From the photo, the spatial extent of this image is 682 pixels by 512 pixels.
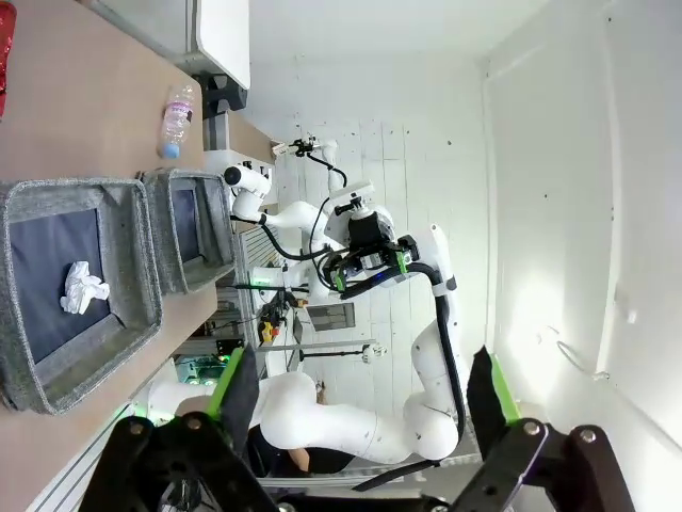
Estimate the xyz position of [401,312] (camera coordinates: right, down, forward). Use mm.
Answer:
(493, 448, 3421)

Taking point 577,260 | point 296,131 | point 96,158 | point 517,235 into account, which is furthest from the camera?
point 296,131

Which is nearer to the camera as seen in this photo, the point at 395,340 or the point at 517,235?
the point at 517,235

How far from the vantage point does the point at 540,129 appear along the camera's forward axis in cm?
226.1

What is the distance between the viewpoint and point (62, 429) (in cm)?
34.8

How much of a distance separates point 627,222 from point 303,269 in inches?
66.41

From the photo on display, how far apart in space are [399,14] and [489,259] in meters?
2.206

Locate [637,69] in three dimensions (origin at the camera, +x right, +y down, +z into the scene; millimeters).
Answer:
(1341, -882, 1248)

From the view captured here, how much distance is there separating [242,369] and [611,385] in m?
2.279

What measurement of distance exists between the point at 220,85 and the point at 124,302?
313.7cm

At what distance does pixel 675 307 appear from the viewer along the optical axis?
1250 mm

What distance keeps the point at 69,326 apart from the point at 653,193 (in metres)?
2.019

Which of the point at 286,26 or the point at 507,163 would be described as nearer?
the point at 286,26

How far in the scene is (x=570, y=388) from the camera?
214.6 centimetres

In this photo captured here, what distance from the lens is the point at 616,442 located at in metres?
1.610

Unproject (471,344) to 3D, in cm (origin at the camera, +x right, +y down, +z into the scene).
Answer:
(121.6, 79.5, 356.7)

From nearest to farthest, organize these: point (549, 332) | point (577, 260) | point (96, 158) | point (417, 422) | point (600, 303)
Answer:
point (96, 158) → point (417, 422) → point (600, 303) → point (577, 260) → point (549, 332)

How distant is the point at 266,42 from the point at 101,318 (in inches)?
115.81

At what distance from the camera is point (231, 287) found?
6.118ft

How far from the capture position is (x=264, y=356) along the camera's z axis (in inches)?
77.55

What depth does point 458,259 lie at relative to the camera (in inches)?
133.06

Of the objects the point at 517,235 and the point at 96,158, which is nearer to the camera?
the point at 96,158

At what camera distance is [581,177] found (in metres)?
1.905
